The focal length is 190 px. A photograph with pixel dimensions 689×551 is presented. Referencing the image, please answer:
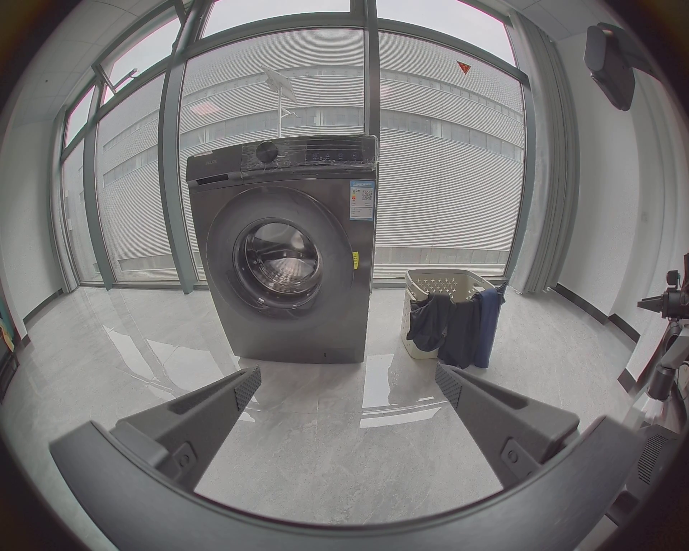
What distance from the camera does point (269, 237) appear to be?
537 millimetres

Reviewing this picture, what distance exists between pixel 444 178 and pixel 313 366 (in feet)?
4.800

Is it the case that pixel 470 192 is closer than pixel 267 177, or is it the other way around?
pixel 267 177

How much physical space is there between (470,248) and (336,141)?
4.846ft

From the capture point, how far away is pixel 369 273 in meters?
0.582

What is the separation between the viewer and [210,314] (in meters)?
1.055

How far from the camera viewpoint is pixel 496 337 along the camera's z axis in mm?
855

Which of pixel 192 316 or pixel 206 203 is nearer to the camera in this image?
pixel 206 203

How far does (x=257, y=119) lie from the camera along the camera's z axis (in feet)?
3.065

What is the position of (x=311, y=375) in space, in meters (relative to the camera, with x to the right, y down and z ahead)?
(-0.134, 0.411, 0.706)

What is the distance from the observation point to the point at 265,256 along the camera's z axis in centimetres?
56.5

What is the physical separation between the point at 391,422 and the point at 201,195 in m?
0.952

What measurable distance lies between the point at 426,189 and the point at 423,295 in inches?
37.02

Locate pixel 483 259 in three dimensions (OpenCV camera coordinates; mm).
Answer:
(1272, -141, 1453)

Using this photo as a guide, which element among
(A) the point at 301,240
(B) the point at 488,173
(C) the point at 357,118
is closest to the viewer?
(A) the point at 301,240

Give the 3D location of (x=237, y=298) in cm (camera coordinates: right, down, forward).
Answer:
(-36.2, 7.8, 58.3)

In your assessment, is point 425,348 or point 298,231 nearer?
point 298,231

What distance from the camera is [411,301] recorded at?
2.134 ft

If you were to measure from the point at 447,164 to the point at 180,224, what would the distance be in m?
2.074

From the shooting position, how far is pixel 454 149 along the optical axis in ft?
3.550

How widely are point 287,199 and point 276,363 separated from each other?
26.34 inches

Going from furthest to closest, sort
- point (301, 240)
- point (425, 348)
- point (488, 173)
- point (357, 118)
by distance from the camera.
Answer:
point (488, 173), point (357, 118), point (425, 348), point (301, 240)

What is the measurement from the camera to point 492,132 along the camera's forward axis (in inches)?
39.59
